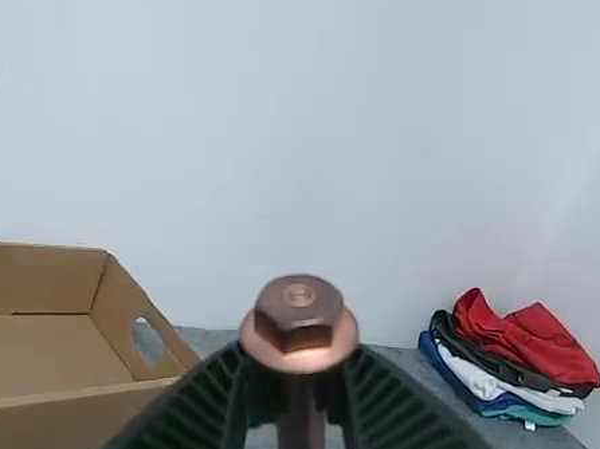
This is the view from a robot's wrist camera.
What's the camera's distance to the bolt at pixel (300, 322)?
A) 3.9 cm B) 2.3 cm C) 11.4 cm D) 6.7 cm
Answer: C)
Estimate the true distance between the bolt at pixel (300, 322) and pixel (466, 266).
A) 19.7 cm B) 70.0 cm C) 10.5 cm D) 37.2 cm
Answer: B)
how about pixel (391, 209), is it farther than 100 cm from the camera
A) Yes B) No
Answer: B)
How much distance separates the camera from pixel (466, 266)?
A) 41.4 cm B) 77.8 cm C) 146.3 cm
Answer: B)
